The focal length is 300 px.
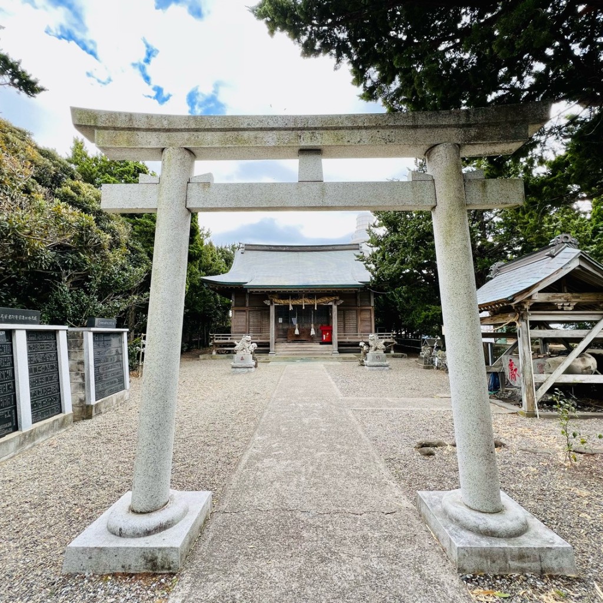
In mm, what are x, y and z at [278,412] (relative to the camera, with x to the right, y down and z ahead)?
(-457, 2182, 5949)

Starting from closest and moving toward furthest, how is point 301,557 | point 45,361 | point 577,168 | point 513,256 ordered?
point 301,557 < point 577,168 < point 45,361 < point 513,256

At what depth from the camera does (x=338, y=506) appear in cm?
273

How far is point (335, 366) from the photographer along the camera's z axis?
1314 cm

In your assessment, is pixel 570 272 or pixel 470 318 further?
pixel 570 272

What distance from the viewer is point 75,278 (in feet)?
29.9

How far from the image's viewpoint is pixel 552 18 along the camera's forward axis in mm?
2709

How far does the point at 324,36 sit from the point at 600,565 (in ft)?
17.2

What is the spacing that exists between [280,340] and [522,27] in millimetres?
16546

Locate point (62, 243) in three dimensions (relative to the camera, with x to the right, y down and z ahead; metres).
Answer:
(-6.64, -1.61, 8.40)

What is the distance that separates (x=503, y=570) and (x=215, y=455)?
321 cm

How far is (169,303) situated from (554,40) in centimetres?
435

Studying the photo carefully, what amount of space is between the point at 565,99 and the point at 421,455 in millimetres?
4368

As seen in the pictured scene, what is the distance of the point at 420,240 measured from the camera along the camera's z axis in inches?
485

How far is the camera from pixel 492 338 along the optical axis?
348 inches

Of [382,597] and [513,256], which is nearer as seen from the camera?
[382,597]

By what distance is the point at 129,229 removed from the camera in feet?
39.3

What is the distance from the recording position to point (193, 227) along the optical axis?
50.8ft

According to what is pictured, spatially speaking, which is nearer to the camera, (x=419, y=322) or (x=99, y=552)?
(x=99, y=552)

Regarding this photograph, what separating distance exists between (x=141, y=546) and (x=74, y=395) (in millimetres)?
5039

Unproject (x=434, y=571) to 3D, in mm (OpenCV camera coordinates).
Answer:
(866, 1753, 1965)

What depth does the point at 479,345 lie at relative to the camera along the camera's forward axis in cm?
233

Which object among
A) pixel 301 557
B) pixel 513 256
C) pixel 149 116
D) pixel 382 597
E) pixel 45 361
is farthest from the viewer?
pixel 513 256
